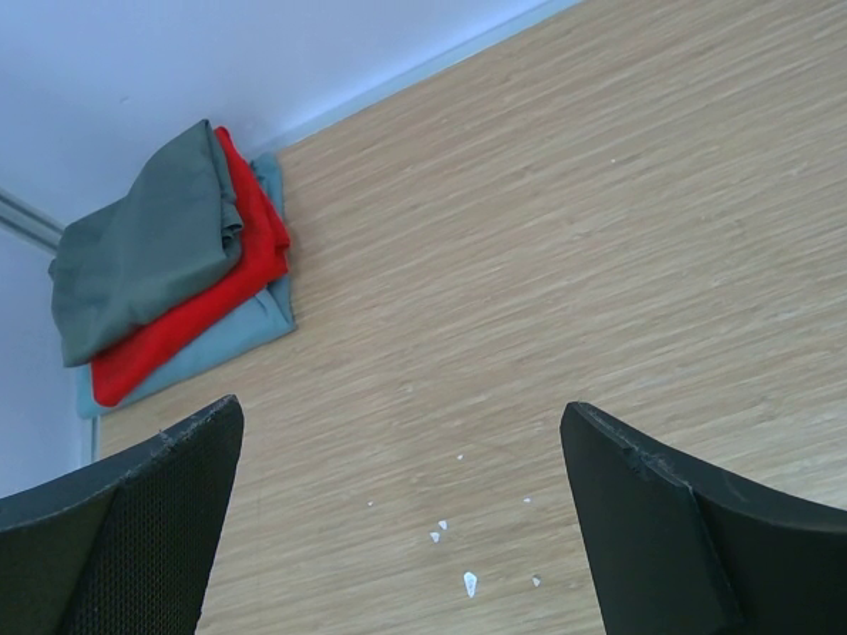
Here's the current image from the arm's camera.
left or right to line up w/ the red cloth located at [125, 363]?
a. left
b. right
a
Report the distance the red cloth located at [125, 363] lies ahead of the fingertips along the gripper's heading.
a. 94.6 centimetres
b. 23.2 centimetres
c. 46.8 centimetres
b
